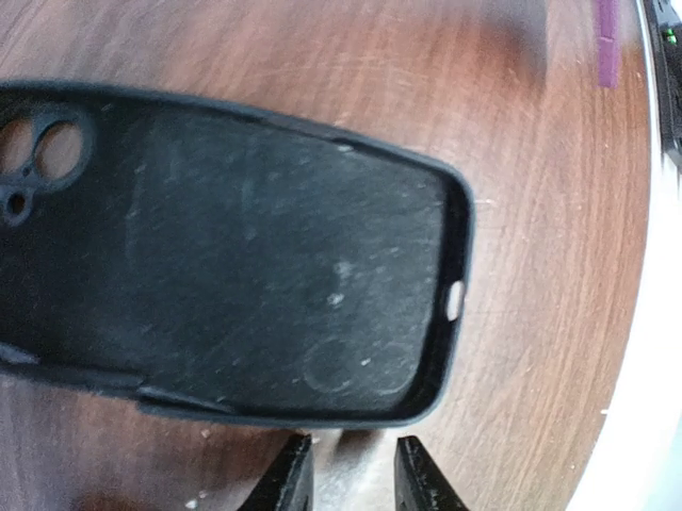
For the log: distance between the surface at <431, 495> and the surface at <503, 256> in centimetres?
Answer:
8.2 cm
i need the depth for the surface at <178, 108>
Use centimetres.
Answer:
7.9 cm
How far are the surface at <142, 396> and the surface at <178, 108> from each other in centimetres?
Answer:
7.5 cm
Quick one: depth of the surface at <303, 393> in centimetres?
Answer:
9.3 cm
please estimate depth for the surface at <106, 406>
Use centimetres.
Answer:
7.8 cm
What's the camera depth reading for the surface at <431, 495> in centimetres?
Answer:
6.2 cm
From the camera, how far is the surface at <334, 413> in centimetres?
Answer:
9.5 cm
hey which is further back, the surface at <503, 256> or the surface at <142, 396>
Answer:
the surface at <503, 256>
